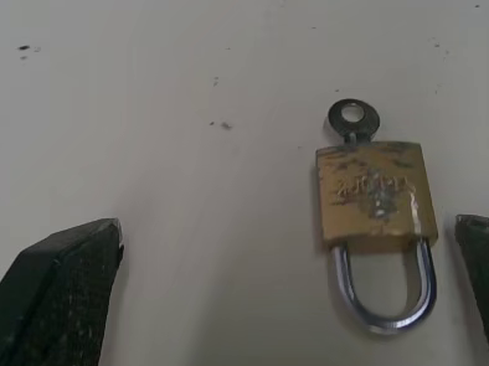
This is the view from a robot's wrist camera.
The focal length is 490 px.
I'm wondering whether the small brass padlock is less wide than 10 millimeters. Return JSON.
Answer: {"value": false}
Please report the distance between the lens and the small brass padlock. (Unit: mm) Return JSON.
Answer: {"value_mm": 99}
